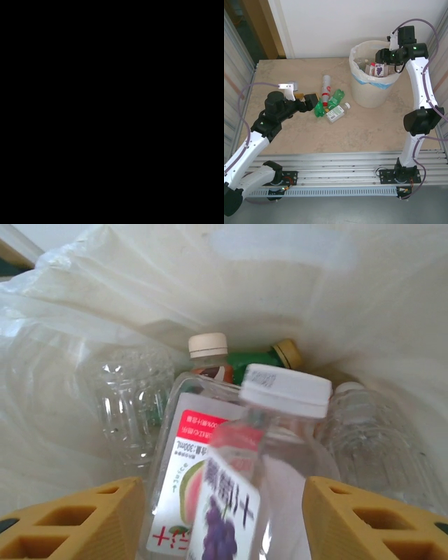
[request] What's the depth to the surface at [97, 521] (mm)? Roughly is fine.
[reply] 64 millimetres
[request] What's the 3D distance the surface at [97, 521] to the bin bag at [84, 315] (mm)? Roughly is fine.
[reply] 150 millimetres
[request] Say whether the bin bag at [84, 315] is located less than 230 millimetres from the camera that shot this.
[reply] yes
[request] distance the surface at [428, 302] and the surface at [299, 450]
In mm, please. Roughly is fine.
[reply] 97 millimetres
